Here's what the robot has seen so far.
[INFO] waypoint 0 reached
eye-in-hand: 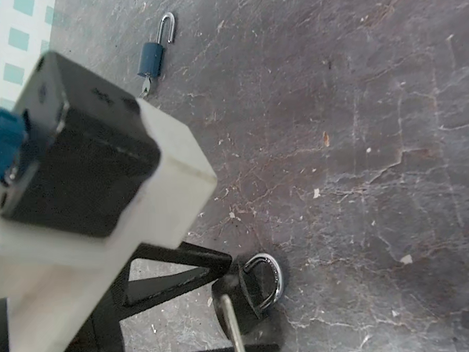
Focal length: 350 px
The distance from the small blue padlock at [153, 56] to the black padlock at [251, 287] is 8 inches.
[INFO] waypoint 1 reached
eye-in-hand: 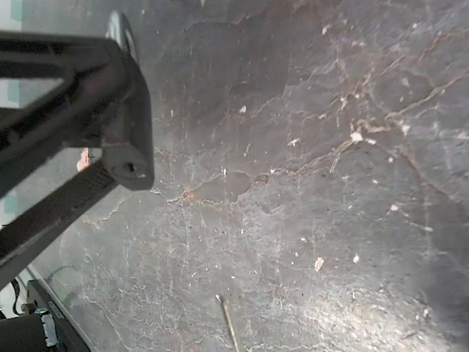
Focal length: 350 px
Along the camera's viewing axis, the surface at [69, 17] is 16 inches out.
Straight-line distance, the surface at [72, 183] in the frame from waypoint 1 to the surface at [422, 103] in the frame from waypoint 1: 5 inches.
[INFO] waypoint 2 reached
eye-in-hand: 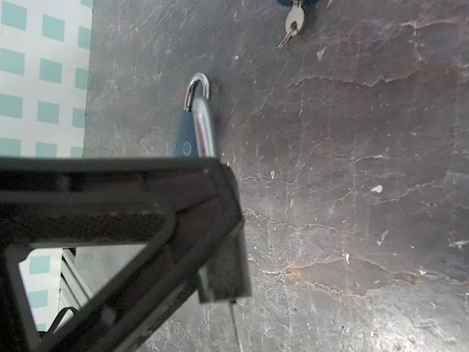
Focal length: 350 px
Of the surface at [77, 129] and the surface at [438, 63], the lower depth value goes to the surface at [438, 63].
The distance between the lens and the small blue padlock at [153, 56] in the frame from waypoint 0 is 12 inches.
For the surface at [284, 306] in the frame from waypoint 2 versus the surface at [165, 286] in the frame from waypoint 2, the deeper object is the surface at [284, 306] in the frame from waypoint 2.
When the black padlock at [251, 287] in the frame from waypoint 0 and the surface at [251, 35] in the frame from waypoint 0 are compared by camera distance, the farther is the surface at [251, 35] in the frame from waypoint 0.
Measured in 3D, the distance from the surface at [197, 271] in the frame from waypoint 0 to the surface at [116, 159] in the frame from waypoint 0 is 5 inches.
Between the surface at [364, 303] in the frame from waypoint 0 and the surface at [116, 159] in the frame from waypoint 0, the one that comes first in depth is the surface at [116, 159] in the frame from waypoint 0.
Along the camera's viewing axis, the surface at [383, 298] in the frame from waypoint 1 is 5 inches out.
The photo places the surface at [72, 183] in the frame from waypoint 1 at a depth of 5 inches.
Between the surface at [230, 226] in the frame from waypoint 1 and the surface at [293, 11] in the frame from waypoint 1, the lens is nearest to the surface at [293, 11] in the frame from waypoint 1.
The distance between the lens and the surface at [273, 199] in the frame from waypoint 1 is 7 inches.
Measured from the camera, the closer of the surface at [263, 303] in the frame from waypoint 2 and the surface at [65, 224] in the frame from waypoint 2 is the surface at [65, 224] in the frame from waypoint 2.
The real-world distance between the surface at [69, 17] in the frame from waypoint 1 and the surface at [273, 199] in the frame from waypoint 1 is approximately 14 inches.
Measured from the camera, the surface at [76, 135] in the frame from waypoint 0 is 3 inches away.
